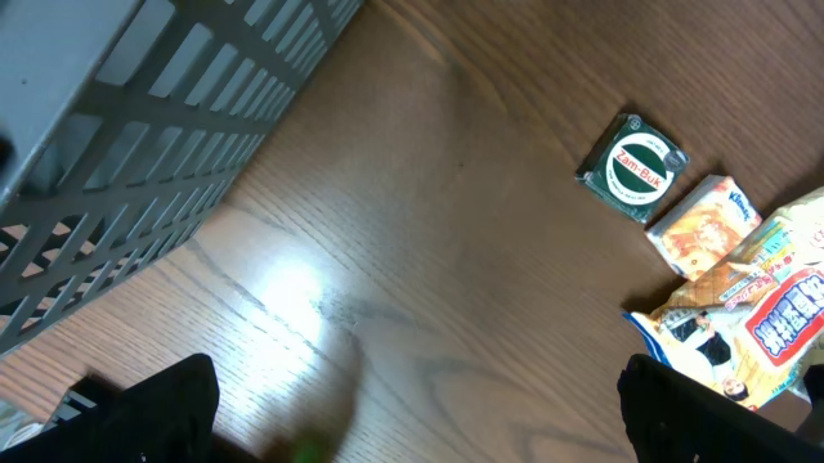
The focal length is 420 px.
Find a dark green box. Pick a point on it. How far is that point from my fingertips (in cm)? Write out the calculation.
Where the fingertips would meet: pixel (410, 380), depth ≈ 9.5 cm
Dark green box: pixel (631, 169), depth ≈ 32.7 cm
Forward = object depth - fingertip depth = 32.7 - 9.5 = 23.2 cm
Right of the fingertips ≈ 17.1 cm
Down from the fingertips ≈ -8.4 cm
Distance = √(forward² + right² + down²) = √(23.2² + 17.1² + (-8.4)²) = 30.0 cm
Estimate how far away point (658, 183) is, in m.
0.329
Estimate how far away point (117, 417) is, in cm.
7.0
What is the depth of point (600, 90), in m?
0.341
